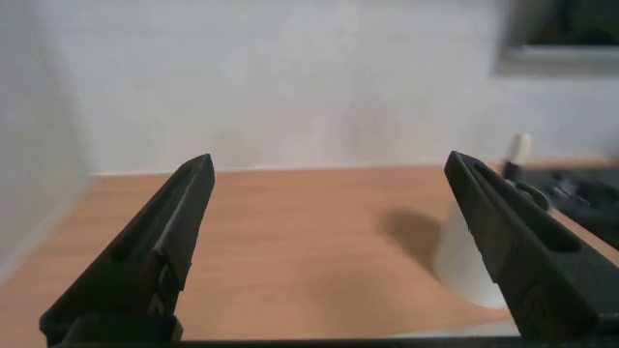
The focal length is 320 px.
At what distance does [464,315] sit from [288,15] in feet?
2.60

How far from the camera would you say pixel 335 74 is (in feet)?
2.98

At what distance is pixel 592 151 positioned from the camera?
1.22 m

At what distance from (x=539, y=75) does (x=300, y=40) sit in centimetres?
80.4

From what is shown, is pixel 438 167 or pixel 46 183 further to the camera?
pixel 438 167

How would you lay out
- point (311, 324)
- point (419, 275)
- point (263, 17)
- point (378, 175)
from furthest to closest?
point (378, 175) > point (263, 17) > point (419, 275) > point (311, 324)

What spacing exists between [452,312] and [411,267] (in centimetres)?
11.7

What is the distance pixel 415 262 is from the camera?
2.144 feet

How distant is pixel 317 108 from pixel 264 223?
399 millimetres

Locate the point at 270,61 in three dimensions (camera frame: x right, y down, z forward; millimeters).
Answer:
(-101, -323, 865)

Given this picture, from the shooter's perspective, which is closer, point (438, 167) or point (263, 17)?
point (263, 17)

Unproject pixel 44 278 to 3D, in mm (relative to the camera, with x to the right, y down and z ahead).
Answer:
(-485, 186, 572)

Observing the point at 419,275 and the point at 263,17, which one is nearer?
the point at 419,275

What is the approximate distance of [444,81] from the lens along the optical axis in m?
0.97

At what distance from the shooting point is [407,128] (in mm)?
1030

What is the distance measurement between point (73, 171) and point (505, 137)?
1.35m

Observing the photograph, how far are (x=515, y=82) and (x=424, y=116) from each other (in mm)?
321

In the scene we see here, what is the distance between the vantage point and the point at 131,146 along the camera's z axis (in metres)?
0.92

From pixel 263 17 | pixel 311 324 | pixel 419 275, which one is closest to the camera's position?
pixel 311 324

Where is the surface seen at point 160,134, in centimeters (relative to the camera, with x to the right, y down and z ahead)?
(-43.1, -12.7, 91.7)

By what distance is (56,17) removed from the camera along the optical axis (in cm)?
75.0

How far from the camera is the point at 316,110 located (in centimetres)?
95.4

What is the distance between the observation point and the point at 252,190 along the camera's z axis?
895mm
